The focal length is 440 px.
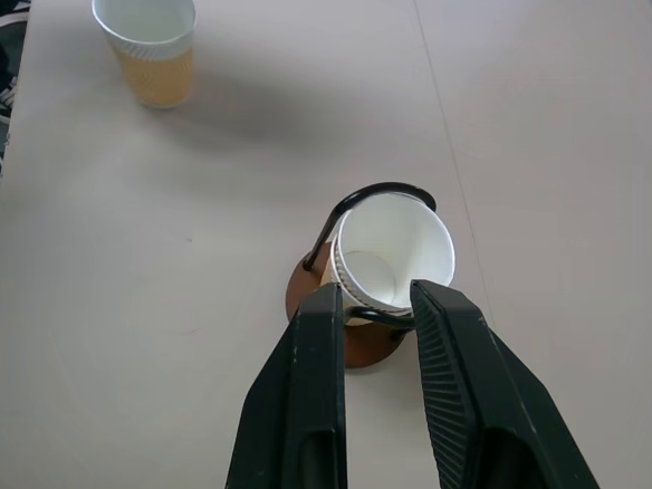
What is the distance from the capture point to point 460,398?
66 mm

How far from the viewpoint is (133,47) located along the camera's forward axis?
0.975ft

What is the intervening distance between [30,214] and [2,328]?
83 millimetres

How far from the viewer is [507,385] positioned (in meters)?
0.066

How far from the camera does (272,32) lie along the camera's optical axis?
16.83 inches

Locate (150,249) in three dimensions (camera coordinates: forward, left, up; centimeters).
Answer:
(33.0, 13.1, -0.4)

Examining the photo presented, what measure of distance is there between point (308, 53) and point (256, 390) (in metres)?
0.419

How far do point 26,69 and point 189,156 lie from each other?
15.3 cm

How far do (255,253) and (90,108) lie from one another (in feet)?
0.601

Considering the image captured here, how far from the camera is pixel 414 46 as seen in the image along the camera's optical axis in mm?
467

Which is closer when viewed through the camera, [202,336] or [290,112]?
[202,336]

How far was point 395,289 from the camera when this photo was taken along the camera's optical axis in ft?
1.003

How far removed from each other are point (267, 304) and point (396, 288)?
9.9 cm

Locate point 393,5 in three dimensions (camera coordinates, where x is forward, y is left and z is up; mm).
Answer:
(481, -75, 266)

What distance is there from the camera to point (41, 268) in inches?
12.16

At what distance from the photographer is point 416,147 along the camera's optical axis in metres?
0.419

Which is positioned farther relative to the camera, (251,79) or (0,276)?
(251,79)

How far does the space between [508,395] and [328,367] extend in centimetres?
2.7

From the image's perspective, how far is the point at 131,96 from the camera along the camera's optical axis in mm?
372

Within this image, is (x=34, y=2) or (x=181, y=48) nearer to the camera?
(x=181, y=48)

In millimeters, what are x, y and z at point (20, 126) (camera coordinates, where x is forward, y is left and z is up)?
(344, 240, 93)
